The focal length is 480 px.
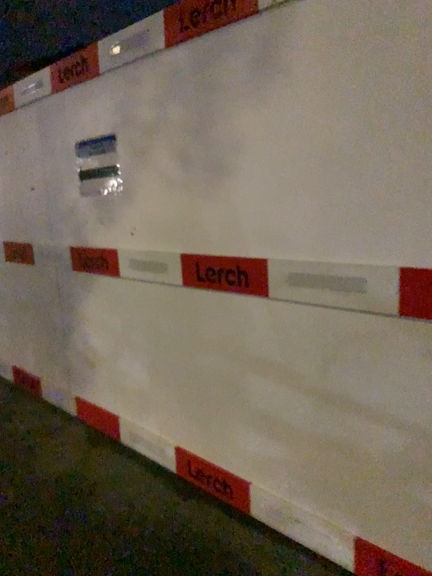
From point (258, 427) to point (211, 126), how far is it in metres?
1.25

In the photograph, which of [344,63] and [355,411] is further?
[355,411]

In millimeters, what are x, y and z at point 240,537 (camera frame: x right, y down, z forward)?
(103, 1031, 1943)

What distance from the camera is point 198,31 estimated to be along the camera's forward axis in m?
1.88

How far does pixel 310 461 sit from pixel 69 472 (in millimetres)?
1317

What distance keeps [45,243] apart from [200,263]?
4.99 ft

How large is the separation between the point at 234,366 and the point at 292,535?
697 millimetres

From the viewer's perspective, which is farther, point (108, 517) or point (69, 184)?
point (69, 184)

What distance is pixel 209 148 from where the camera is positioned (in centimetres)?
195

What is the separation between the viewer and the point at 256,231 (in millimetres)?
1841

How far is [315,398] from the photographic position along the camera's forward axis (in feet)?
5.82

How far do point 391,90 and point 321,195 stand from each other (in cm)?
38

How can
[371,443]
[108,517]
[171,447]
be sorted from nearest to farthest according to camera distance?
[371,443] → [108,517] → [171,447]

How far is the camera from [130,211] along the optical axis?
240cm

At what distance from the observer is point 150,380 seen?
2.53m

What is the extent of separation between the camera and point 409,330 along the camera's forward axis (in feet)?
4.80

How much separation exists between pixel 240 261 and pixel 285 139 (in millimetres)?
495

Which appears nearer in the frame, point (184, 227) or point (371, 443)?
point (371, 443)

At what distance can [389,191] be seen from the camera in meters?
1.44

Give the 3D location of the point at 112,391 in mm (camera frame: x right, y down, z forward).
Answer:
(-604, 646, 2840)

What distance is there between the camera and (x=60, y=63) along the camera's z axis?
260 centimetres

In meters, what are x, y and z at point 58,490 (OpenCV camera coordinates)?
(-0.75, 1.00, 2.32)

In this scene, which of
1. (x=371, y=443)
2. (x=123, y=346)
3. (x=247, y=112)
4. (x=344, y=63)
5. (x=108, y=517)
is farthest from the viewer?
(x=123, y=346)
